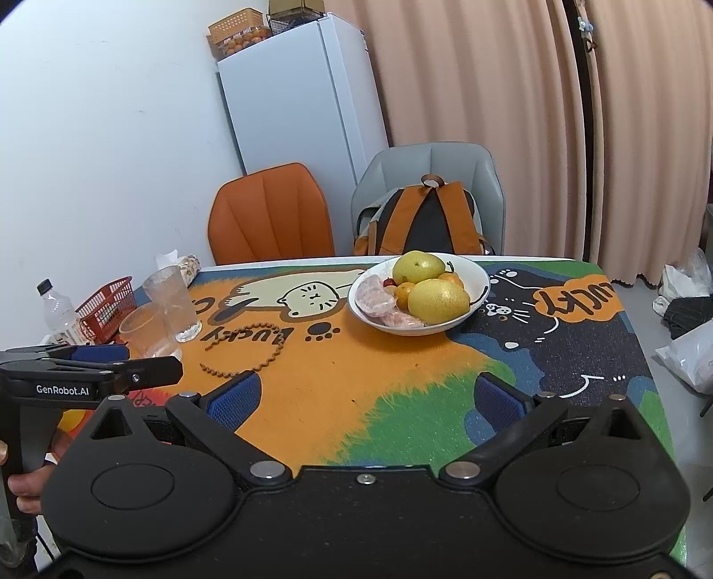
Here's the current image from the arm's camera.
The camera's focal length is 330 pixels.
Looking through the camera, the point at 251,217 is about 1.23m away.
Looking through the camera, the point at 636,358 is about 0.31m away.
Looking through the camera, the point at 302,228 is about 1.23m away.
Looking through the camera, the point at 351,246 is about 1.35m away.
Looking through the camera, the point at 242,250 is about 1.24m away.
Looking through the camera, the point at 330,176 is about 1.23m away.
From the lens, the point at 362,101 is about 1.17m away.
